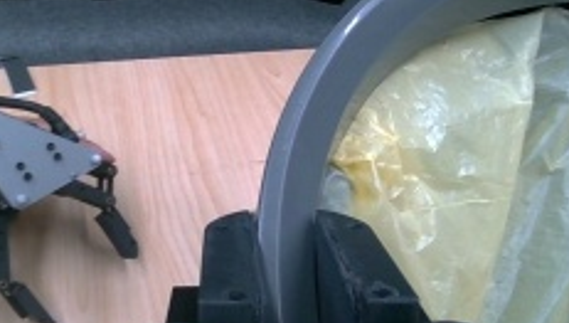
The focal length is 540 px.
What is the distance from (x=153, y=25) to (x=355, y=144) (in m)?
1.493

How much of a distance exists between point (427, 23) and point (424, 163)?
4.0cm

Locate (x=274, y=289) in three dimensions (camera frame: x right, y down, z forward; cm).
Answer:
(-0.2, 2.2, 9.2)

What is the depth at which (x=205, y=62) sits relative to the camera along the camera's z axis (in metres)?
0.572

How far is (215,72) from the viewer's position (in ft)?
1.855

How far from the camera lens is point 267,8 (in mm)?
1708

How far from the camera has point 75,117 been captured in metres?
0.489

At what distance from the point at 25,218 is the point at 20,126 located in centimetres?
14.3

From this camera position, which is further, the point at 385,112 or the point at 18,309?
the point at 18,309

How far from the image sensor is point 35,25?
1.466 m

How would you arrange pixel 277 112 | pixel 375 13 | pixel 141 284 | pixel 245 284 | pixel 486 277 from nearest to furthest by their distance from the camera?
pixel 245 284, pixel 375 13, pixel 486 277, pixel 141 284, pixel 277 112

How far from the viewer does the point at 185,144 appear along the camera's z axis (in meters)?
0.493

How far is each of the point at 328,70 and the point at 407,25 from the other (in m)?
0.035

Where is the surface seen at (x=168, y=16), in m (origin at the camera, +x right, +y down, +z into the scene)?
(-0.342, -0.425, 1.596)

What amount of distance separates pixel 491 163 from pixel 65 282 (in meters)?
0.322

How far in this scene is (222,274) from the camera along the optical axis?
7.8cm

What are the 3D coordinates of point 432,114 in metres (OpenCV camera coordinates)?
(0.045, -0.014, 0.171)

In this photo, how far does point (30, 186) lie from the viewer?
295mm

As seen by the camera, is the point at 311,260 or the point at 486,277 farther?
the point at 486,277

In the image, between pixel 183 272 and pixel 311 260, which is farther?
pixel 183 272

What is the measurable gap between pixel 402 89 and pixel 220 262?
0.108m

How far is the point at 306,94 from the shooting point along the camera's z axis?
0.119 meters

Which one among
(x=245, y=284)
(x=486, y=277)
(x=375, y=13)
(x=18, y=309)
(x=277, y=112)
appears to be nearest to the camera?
(x=245, y=284)
